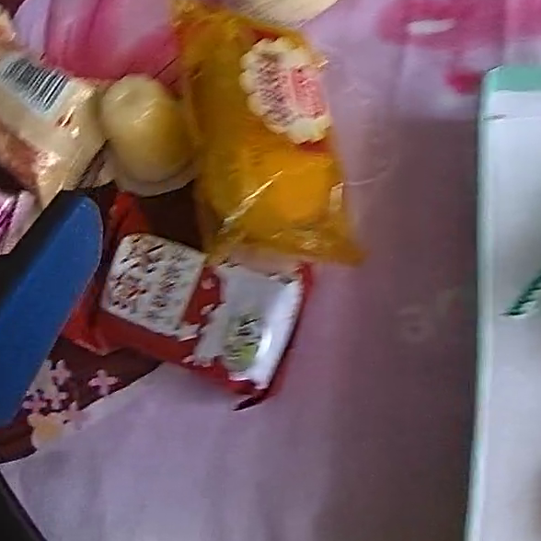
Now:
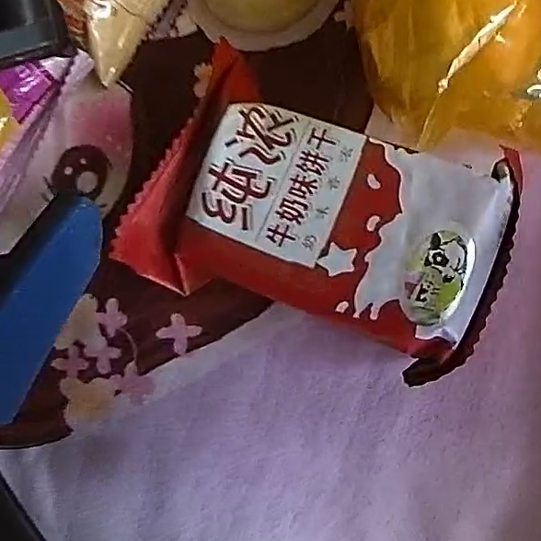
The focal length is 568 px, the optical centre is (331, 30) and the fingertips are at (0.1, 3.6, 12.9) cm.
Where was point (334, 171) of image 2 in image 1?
[185, 278]
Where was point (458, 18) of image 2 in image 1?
[243, 188]
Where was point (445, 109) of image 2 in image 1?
[249, 240]
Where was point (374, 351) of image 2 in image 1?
[226, 393]
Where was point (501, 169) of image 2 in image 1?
[293, 276]
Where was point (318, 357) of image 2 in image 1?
[191, 396]
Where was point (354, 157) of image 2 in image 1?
[198, 269]
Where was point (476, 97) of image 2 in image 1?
[267, 234]
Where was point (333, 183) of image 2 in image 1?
[184, 285]
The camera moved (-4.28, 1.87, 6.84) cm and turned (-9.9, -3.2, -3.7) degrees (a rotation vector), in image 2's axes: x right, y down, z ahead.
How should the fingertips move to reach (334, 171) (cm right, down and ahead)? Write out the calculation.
In image 1: (185, 278)
Lens distortion: too large to triangulate
Estimated depth: about 11.3 cm
Right of the camera = (x - centre x) * depth / focal length = (334 - 331) * 11.3 / 568 = 0.1 cm
Down from the camera = (y - centre y) * depth / focal length = (171 - 30) * 11.3 / 568 = 2.8 cm
Offset = (right, down, depth) - fingertips = (0.1, 2.8, 11.3) - (0.1, 3.6, 12.9) = (0.0, -0.8, -1.6) cm
Would closing now pinch that exact spot? maybe
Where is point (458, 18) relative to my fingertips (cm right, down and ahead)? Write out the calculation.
In image 1: (243, 188)
Lens distortion: small
With the camera's turn undone = (243, 188) rotated by (9.9, 3.2, 3.7) degrees = (271, 81)
Parallax in x = 271 - 458 = -187 px
Pixels from centre = 271 - 331 = -60 px
Depth = (focal length * move right - pixels from centre * move ahead) / parallax = (568 * (-4.28) - (-60) * 6.84) / (-187) = (-2431.04 - (-410.4)) / (-187) = -2020.64 / (-187) = 10.8 cm
Right of the camera = (x - centre x) * depth / focal length = (458 - 331) * 10.8 / 568 = 2.4 cm
Down from the camera = (y - centre y) * depth / focal length = (18 - 30) * 10.8 / 568 = -0.2 cm
Offset = (right, down, depth) - fingertips = (2.4, -0.2, 10.8) - (0.1, 3.6, 12.9) = (2.3, -3.8, -2.1) cm
Would closing now pinch that exact spot? no
